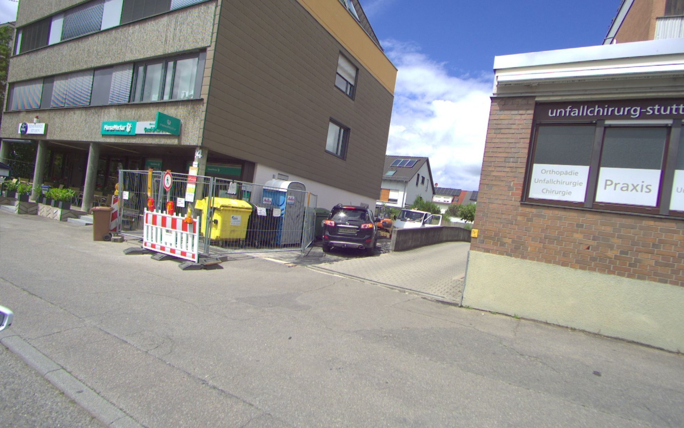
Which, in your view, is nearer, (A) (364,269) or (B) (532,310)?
(B) (532,310)

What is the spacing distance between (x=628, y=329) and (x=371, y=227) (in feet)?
27.2

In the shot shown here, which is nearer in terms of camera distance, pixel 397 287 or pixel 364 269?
pixel 397 287

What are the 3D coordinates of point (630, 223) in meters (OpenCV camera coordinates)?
(4.51, 0.00, 5.53)

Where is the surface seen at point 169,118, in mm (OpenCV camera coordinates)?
(-5460, -3165, 10989)

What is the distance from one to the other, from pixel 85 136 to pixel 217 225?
29.3 ft

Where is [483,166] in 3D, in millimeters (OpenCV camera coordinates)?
(2642, -1041, 6624)

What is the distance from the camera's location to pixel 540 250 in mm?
6115

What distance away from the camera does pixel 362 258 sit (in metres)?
12.2

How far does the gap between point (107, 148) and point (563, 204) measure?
1788 cm

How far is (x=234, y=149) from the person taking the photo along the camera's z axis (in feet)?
39.3

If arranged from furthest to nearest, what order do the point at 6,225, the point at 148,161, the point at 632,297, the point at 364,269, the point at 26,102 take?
the point at 26,102
the point at 148,161
the point at 6,225
the point at 364,269
the point at 632,297

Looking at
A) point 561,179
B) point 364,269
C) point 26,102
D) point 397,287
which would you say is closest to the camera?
point 561,179

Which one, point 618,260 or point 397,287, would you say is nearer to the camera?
point 618,260

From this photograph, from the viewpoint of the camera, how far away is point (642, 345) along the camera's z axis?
535 centimetres

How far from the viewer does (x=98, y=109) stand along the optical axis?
46.9 feet

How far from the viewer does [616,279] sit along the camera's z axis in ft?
18.2

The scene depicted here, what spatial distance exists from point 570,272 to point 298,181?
37.0ft

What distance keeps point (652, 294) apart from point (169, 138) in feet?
42.2

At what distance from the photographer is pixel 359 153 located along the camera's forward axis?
1927cm

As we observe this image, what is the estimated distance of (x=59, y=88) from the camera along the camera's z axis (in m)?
16.6

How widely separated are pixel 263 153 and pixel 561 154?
981cm

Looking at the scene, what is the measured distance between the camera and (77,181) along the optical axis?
63.7ft
